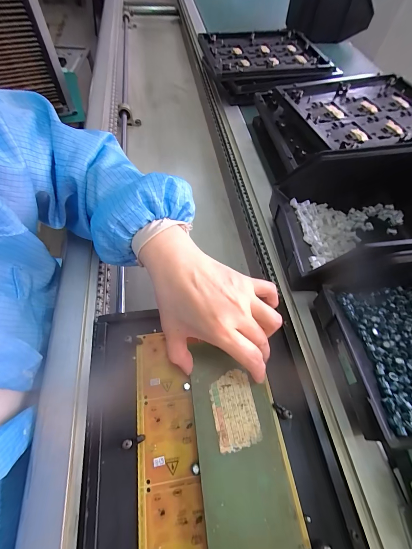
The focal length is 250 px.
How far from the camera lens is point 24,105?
265 millimetres

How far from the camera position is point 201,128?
714 millimetres

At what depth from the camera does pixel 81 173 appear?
0.257m

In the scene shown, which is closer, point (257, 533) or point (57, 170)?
point (257, 533)

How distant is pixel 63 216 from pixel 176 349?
8.07 inches

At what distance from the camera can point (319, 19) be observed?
27.67 inches

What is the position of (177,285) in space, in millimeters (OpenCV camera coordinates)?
(-25, 9, 218)

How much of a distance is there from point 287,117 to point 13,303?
20.07 inches

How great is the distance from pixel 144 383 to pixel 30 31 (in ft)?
2.813

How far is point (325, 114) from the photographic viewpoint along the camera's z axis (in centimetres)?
43.7

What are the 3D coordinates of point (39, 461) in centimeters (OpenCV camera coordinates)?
(-15.5, 17.3, 23.1)

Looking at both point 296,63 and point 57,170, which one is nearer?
point 57,170

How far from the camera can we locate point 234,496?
8.56 inches

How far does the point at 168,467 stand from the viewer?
235 millimetres

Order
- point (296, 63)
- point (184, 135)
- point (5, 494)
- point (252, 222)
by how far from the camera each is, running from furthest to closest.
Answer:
point (184, 135)
point (296, 63)
point (252, 222)
point (5, 494)

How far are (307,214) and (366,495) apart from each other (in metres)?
0.325

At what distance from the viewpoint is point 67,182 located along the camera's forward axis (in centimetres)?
25.7

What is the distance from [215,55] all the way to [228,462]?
774mm

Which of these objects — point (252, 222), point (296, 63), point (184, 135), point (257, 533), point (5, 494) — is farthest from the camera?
point (184, 135)

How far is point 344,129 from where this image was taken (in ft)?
1.383

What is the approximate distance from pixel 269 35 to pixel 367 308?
2.567 ft

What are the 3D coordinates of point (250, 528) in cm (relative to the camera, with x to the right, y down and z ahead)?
(3.7, 21.0, 20.7)

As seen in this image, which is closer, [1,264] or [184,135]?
[1,264]
